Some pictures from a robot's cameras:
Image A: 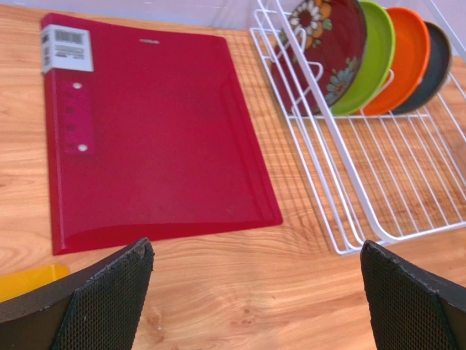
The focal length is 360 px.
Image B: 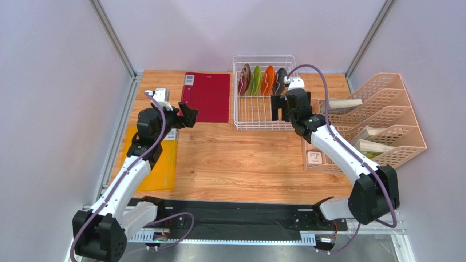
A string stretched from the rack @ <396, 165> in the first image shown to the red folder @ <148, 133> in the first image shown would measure 36.2 cm.
